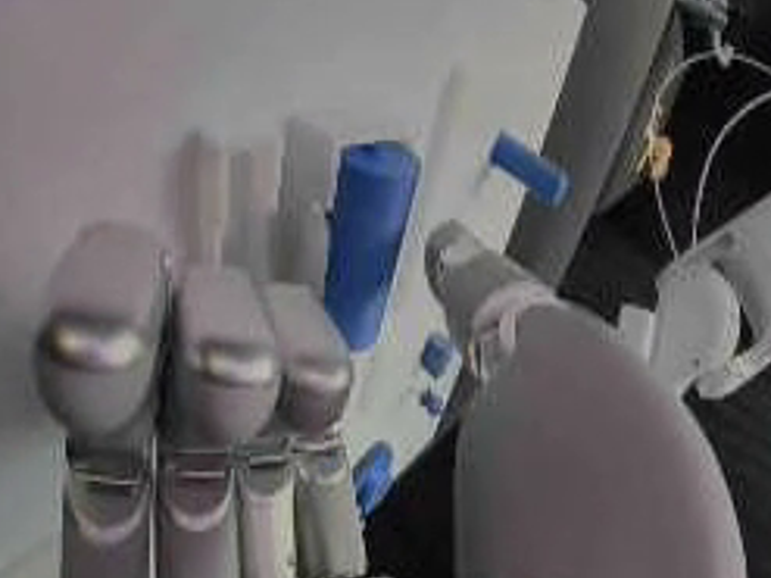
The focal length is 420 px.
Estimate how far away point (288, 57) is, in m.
0.108
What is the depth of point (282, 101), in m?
0.114
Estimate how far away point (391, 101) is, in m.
0.147
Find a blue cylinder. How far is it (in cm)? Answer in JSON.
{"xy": [376, 179], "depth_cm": 11.8}
